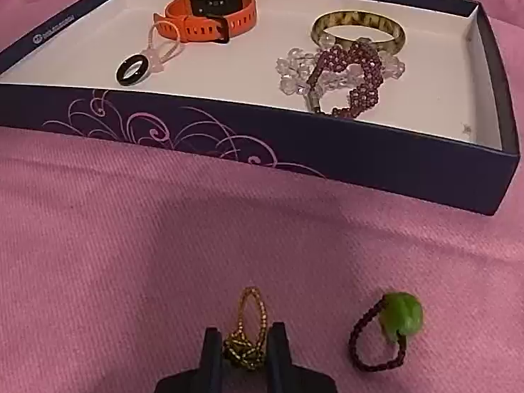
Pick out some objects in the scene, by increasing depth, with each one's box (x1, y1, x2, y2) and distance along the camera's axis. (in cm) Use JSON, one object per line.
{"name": "green bead ring", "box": [349, 291, 424, 372], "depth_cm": 12.1}
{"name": "purple beaded bracelet", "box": [308, 38, 384, 119], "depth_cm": 22.4}
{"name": "clear crystal bracelet", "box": [276, 32, 406, 103], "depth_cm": 23.8}
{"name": "patterned yellow bangle", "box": [311, 11, 406, 56], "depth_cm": 25.2}

